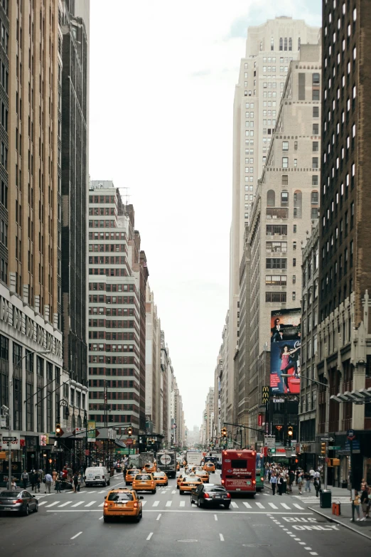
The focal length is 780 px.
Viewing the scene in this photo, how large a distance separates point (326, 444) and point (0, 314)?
3030 cm

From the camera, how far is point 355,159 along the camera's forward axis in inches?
2729

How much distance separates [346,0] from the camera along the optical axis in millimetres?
76750

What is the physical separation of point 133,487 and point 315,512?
20.2m

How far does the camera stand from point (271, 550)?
27.4 meters

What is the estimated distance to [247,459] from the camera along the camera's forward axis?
183ft

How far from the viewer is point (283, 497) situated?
192ft

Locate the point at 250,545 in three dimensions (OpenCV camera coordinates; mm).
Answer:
(2392, 9829, 28609)

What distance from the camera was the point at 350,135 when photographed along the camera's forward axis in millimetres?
72000

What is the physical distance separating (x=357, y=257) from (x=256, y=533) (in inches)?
1499

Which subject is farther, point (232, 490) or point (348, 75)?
point (348, 75)

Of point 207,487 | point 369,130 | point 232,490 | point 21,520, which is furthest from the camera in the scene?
point 369,130

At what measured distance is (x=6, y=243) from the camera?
2849 inches

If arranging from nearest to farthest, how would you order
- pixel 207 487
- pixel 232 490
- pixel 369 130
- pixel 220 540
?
pixel 220 540, pixel 207 487, pixel 232 490, pixel 369 130

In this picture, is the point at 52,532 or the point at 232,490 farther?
the point at 232,490

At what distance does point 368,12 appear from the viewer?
6944 centimetres

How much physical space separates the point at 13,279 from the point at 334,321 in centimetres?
3094

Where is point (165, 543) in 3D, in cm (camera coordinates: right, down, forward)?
(-73, 992, 2911)

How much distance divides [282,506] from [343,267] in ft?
96.4

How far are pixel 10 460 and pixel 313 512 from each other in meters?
20.8

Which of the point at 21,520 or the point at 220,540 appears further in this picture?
the point at 21,520

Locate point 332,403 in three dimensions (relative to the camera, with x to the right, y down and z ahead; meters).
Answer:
(14.28, 12.17, 75.69)

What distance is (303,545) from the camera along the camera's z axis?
29047 mm
